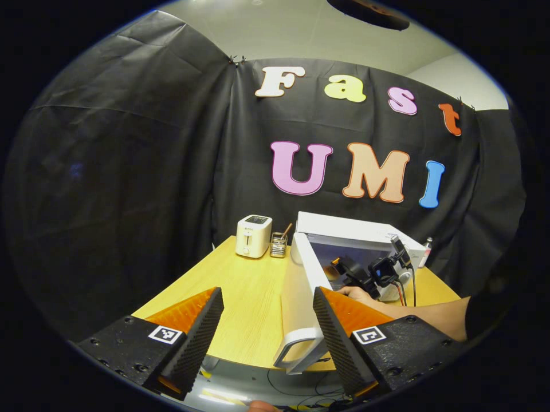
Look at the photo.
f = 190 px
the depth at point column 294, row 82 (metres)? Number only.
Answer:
0.814
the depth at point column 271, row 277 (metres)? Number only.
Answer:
0.602
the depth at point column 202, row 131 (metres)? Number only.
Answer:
0.789
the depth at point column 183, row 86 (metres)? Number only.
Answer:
0.548
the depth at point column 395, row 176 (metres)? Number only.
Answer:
0.780
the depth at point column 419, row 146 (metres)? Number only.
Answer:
0.715
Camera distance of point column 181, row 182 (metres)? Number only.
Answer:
0.724
